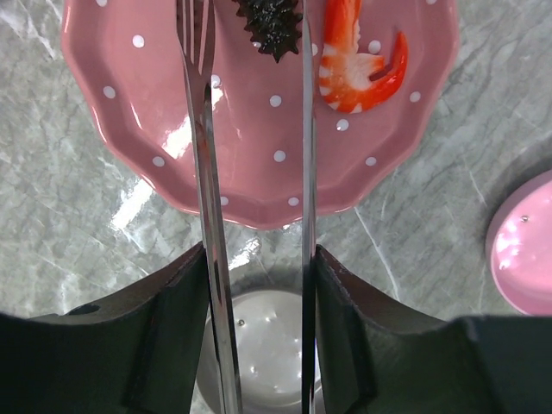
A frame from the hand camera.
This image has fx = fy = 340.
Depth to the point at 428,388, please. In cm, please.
The point at 428,388 sits about 4.2 centimetres away.
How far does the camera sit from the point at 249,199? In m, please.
Maybe 0.210 metres.
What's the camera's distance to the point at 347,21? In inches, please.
About 6.5 inches.
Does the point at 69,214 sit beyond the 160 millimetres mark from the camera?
Yes
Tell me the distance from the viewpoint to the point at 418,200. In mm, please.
The depth is 224 millimetres.
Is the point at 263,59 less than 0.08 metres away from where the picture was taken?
No
